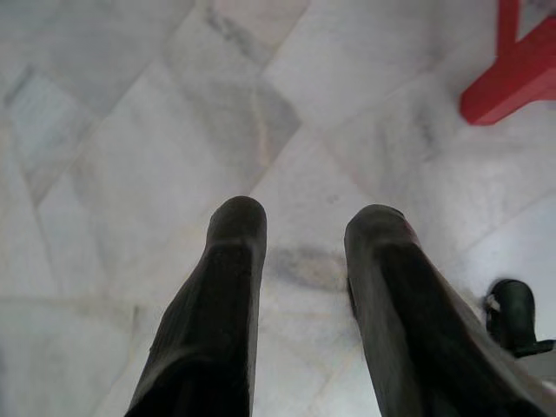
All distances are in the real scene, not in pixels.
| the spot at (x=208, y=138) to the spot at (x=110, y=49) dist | 13 inches |
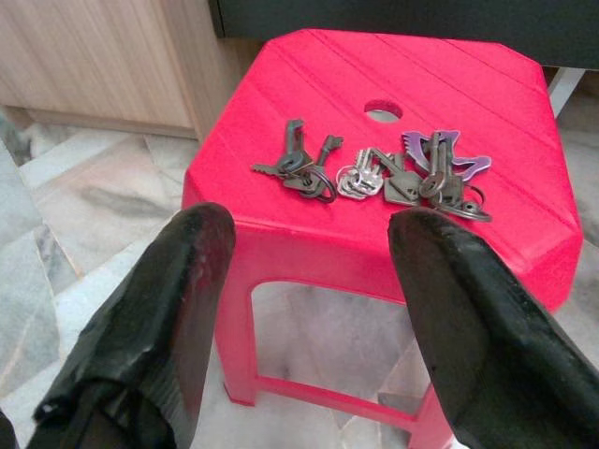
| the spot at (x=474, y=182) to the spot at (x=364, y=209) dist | 3 inches |
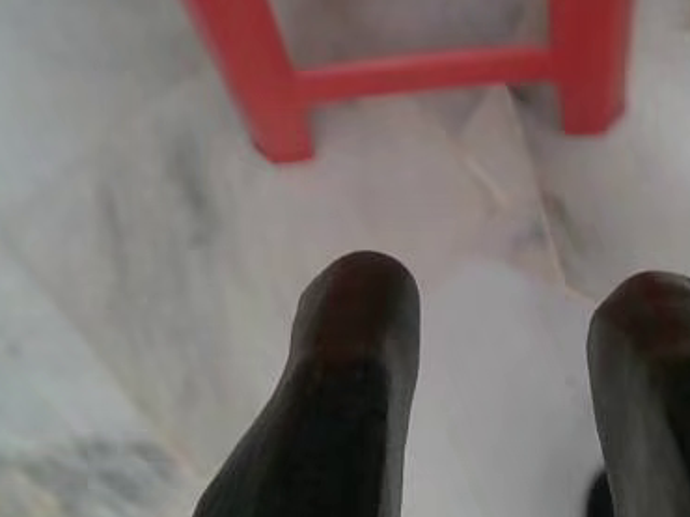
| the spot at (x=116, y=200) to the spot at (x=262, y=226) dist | 6 inches |
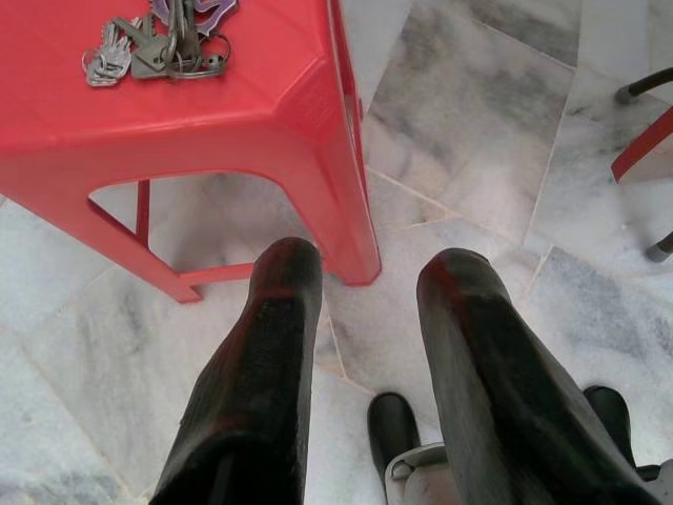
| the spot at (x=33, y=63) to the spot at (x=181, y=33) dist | 4 inches |
